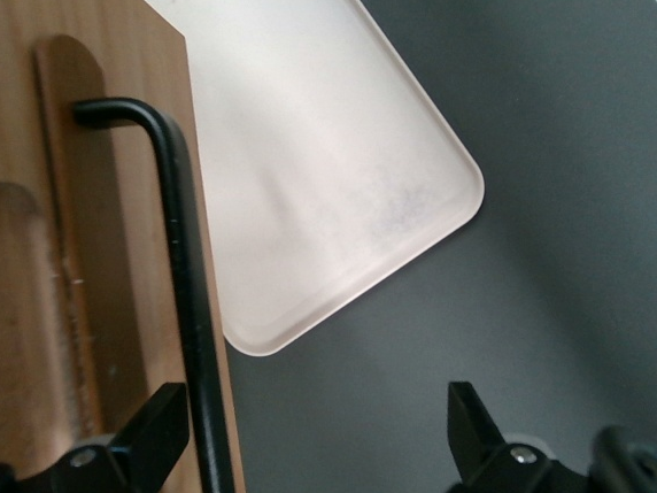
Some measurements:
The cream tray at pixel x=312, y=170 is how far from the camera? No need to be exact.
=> Approximately 15 in.
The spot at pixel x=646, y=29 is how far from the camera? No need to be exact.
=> Approximately 13 in.
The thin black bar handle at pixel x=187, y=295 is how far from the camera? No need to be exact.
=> Approximately 5 in.
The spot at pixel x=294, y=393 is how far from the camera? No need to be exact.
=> Approximately 16 in.
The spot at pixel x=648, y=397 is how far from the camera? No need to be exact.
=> Approximately 15 in.
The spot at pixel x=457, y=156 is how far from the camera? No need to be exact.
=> Approximately 15 in.
